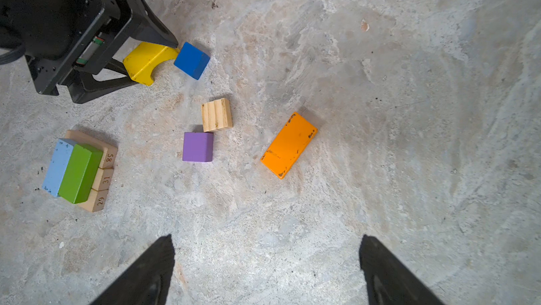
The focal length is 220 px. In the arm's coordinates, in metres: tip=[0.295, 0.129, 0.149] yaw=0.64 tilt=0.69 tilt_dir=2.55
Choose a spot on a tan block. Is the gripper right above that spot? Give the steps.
Tan block: at (215, 111)
Spot straight below the gripper: (299, 200)
Gap right in the image ≈ -0.086 m
Gap up in the image ≈ 0.087 m
Image right, in the arm's axes = (cos(yaw), sin(yaw)) = (cos(0.64), sin(0.64)) = (0.802, 0.597)
Image up, in the arm's axes = (-sin(yaw), cos(yaw)) = (-0.597, 0.802)
Move = gap right × image right + gap up × image up = -0.086 × (0.802, 0.597) + 0.087 × (-0.597, 0.802) = (-0.121, 0.018) m
New position = tip + move = (0.295, 0.129) + (-0.121, 0.018) = (0.174, 0.147) m
Length of the move = √((-0.121)² + 0.018²) = 0.122 m
Lined up (within 0.02 m)? 0.122 ≥ 0.02, so no
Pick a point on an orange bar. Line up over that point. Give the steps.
Orange bar: at (297, 133)
Spot straight below the gripper: (299, 200)
Gap right in the image ≈ 0.003 m
Gap up in the image ≈ 0.060 m
Image right, in the arm's axes = (cos(yaw), sin(yaw)) = (cos(0.64), sin(0.64)) = (0.802, 0.597)
Image up, in the arm's axes = (-sin(yaw), cos(yaw)) = (-0.597, 0.802)
Move = gap right × image right + gap up × image up = 0.003 × (0.802, 0.597) + 0.060 × (-0.597, 0.802) = (-0.033, 0.050) m
New position = tip + move = (0.295, 0.129) + (-0.033, 0.050) = (0.262, 0.179) m
Length of the move = √((-0.033)² + 0.050²) = 0.060 m
Lined up to begin with (within 0.02 m)? 0.060 ≥ 0.02, so no
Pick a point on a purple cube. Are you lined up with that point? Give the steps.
Purple cube: at (198, 141)
Spot straight below the gripper: (299, 200)
Gap right in the image ≈ -0.106 m
Gap up in the image ≈ 0.057 m
Image right, in the arm's axes = (cos(yaw), sin(yaw)) = (cos(0.64), sin(0.64)) = (0.802, 0.597)
Image up, in the arm's axes = (-sin(yaw), cos(yaw)) = (-0.597, 0.802)
Move = gap right × image right + gap up × image up = -0.106 × (0.802, 0.597) + 0.057 × (-0.597, 0.802) = (-0.119, -0.018) m
New position = tip + move = (0.295, 0.129) + (-0.119, -0.018) = (0.176, 0.111) m
Length of the move = √((-0.119)² + (-0.018)²) = 0.120 m
Lined up (within 0.02 m)? 0.120 ≥ 0.02, so no
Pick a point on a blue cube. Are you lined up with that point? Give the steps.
Blue cube: at (191, 61)
Spot straight below the gripper: (299, 200)
Gap right in the image ≈ -0.116 m
Gap up in the image ≈ 0.142 m
Image right, in the arm's axes = (cos(yaw), sin(yaw)) = (cos(0.64), sin(0.64)) = (0.802, 0.597)
Image up, in the arm's axes = (-sin(yaw), cos(yaw)) = (-0.597, 0.802)
Move = gap right × image right + gap up × image up = -0.116 × (0.802, 0.597) + 0.142 × (-0.597, 0.802) = (-0.178, 0.045) m
New position = tip + move = (0.295, 0.129) + (-0.178, 0.045) = (0.117, 0.174) m
Length of the move = √((-0.178)² + 0.045²) = 0.184 m
Lined up (within 0.02 m)? 0.184 ≥ 0.02, so no
